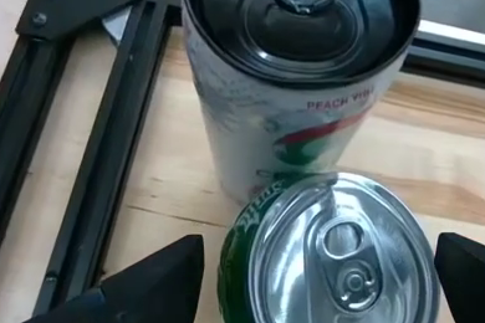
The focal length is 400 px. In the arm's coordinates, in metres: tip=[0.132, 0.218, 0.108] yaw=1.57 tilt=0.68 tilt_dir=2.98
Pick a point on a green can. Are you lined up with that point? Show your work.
Green can: pixel (341, 282)
Going straight down, the gripper lands at: (315, 259)
Gap right in the image ≈ 0.007 m
Gap up in the image ≈ -0.007 m
Image right, in the arm's axes = (cos(yaw), sin(yaw)) = (cos(1.57), sin(1.57)) = (0.001, 1.000)
Image up, in the arm's axes = (-sin(yaw), cos(yaw)) = (-1.000, 0.001)
Move = gap right * image right + gap up * image up = 0.007 * (0.001, 1.000) + (-0.007) * (-1.000, 0.001) = (0.007, 0.007) m
New position = tip + move = (0.132, 0.218) + (0.007, 0.007) = (0.139, 0.225) m
Distance to move = sqrt(0.007^2 + 0.007^2) = 0.010 m
Lined up (within 0.02 m)? 0.010 < 0.02, so yes
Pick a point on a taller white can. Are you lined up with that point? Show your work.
Taller white can: pixel (297, 42)
Going straight down, the gripper lands at: (315, 259)
Gap right in the image ≈ -0.012 m
Gap up in the image ≈ 0.044 m
Image right, in the arm's axes = (cos(yaw), sin(yaw)) = (cos(1.57), sin(1.57)) = (0.001, 1.000)
Image up, in the arm's axes = (-sin(yaw), cos(yaw)) = (-1.000, 0.001)
Move = gap right * image right + gap up * image up = -0.012 * (0.001, 1.000) + 0.044 * (-1.000, 0.001) = (-0.044, -0.012) m
New position = tip + move = (0.132, 0.218) + (-0.044, -0.012) = (0.088, 0.206) m
Distance to move = sqrt((-0.044)^2 + (-0.012)^2) = 0.046 m
Lined up (within 0.02 m)? 0.046 >= 0.02, so no
